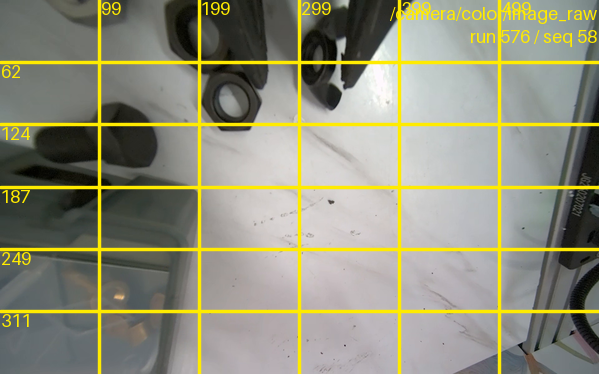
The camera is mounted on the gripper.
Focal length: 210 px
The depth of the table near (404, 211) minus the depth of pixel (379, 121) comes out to 0.035 m.
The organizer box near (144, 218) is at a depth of 0.082 m.
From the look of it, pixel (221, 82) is 0.089 m from the camera.
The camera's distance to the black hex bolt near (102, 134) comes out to 0.082 m.
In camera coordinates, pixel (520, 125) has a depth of 0.142 m.
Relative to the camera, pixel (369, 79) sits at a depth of 0.112 m.
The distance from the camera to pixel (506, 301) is 0.249 m.
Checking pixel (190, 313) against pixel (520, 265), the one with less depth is pixel (190, 313).
